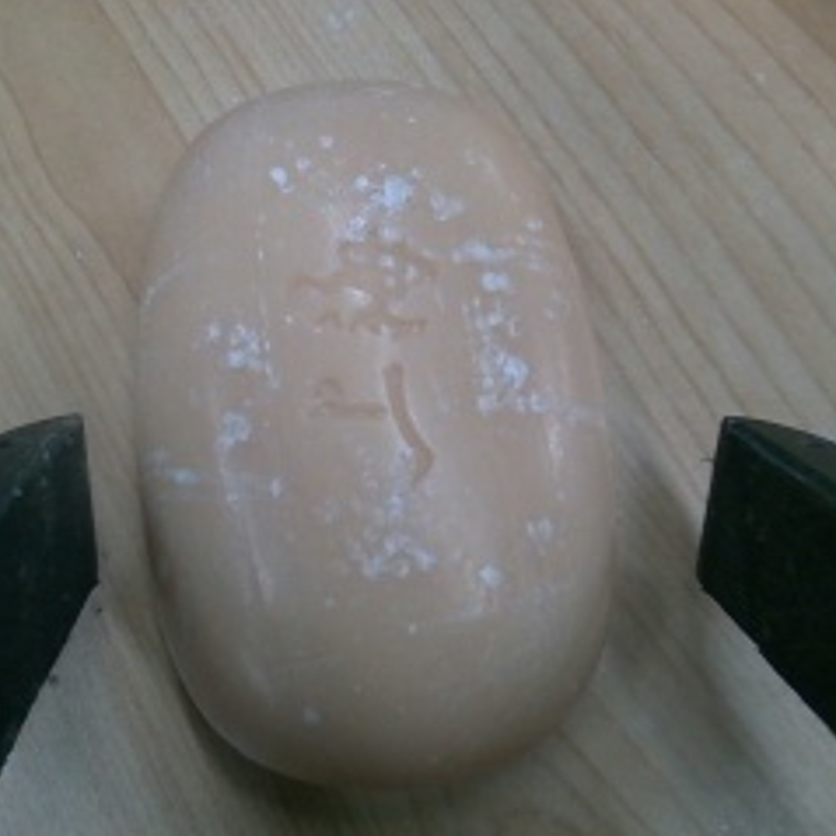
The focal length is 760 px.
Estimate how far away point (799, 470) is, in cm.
7.5
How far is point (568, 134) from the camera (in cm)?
12.5
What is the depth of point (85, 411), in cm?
11.4
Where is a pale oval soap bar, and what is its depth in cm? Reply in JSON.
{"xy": [372, 428], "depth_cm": 8.3}
